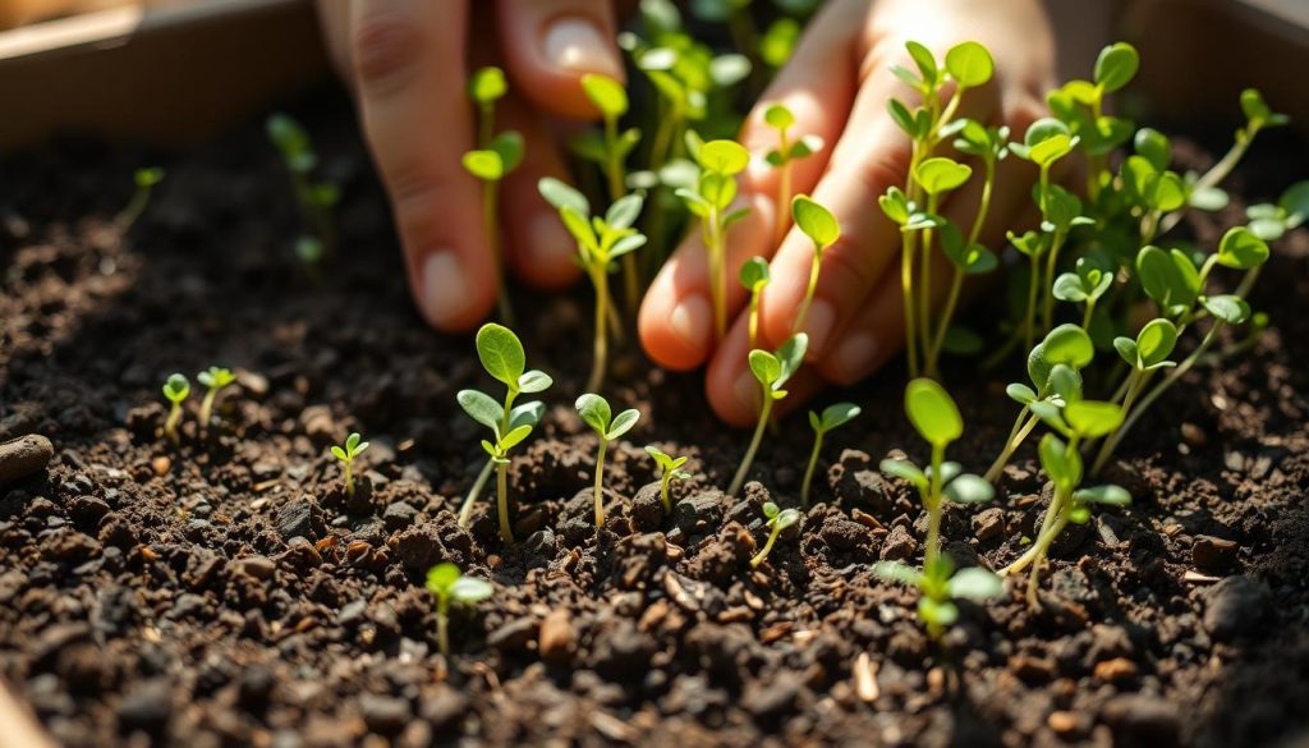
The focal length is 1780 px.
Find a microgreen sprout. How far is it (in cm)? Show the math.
Location: (492, 161)
Endpoints: (487, 67), (505, 321)
Span in the image = √((505 - 487)² + (321 - 67)²) = 255 px
Actual span ≈ 6.2 cm
Depth = focal length × actual span / span in the image = 1780 × 6.2 / 255 = 43.3 cm
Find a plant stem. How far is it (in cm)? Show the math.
Location: (753, 445)
Endpoints: (733, 495), (771, 393)
Span in the image = √((771 - 733)² + (495 - 393)²) = 109 px
Actual span ≈ 2.4 cm
Depth = focal length × actual span / span in the image = 1780 × 2.4 / 109 = 39.2 cm
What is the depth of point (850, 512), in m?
0.392
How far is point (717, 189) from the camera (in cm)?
39.1
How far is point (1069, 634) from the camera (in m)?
0.356
